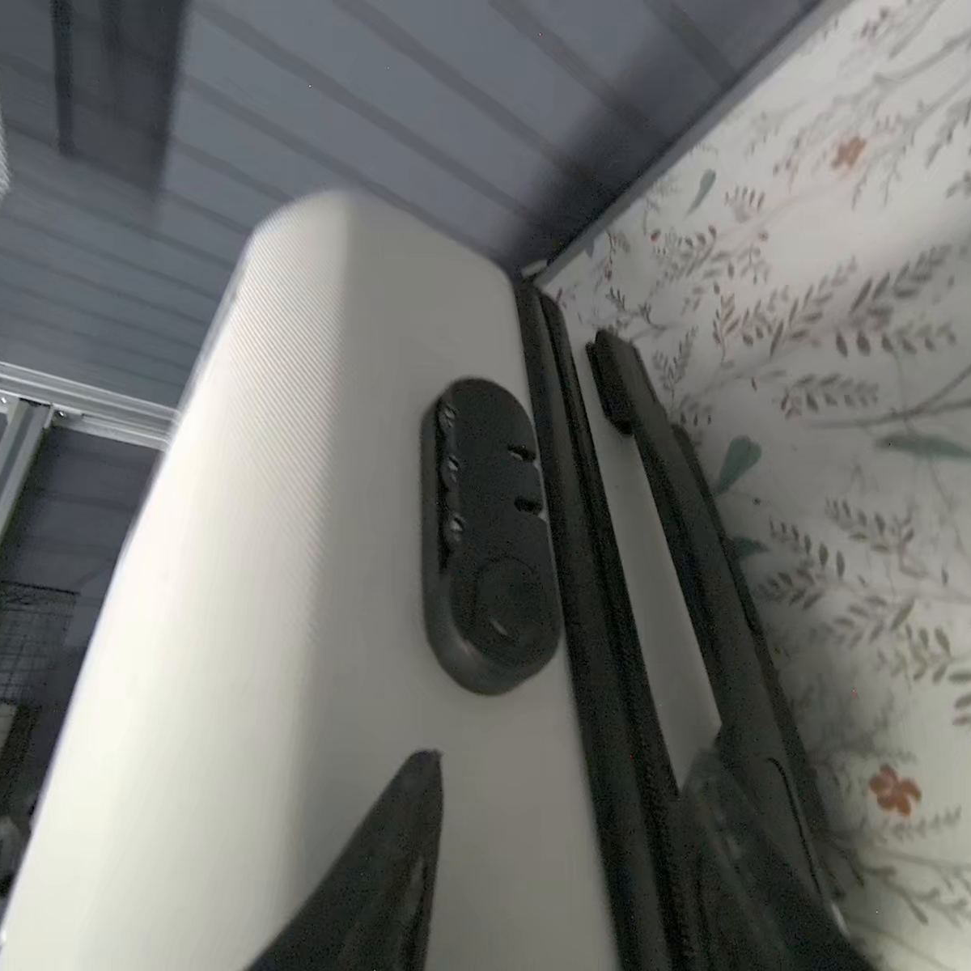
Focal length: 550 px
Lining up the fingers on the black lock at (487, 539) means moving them 1.7 centimetres to the left and 1.2 centimetres up.
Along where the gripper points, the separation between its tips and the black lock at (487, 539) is 5.4 centimetres.
